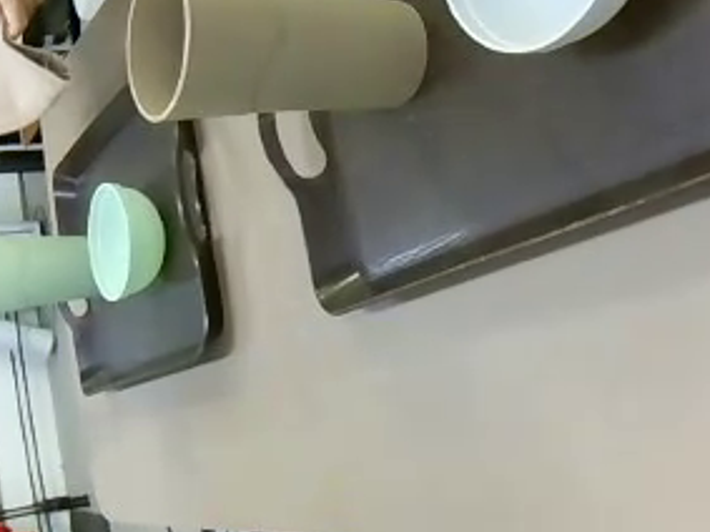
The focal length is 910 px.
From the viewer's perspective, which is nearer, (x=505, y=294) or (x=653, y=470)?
(x=653, y=470)

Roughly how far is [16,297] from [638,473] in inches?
27.48

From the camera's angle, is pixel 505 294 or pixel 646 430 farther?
pixel 505 294

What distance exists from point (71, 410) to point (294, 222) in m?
3.74

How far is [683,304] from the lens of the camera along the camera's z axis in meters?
0.41

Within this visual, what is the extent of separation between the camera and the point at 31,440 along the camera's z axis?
4.10 meters

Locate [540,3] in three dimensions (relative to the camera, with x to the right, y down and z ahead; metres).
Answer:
(0.092, -0.132, 0.439)

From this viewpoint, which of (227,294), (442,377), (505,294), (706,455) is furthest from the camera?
(227,294)

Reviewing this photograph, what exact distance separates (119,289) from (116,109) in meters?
0.20

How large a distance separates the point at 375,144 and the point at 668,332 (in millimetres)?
246

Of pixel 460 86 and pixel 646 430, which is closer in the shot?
pixel 646 430

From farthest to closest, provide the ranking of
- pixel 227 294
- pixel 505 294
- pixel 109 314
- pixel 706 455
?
1. pixel 109 314
2. pixel 227 294
3. pixel 505 294
4. pixel 706 455

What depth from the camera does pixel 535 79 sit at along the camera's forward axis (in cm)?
46.9

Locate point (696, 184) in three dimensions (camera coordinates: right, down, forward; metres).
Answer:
(0.149, -0.037, 0.380)

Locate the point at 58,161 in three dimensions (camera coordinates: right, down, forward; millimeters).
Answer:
(-397, -142, 1176)

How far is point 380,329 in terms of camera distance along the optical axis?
0.60m

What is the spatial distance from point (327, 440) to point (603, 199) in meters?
0.32

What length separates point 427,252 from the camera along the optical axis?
1.820 feet

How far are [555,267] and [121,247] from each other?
0.52 m

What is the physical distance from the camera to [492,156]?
50.0cm

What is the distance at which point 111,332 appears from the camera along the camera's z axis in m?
1.03

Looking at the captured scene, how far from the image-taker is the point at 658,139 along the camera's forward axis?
0.41 meters

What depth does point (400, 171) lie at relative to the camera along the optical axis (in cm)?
57.0
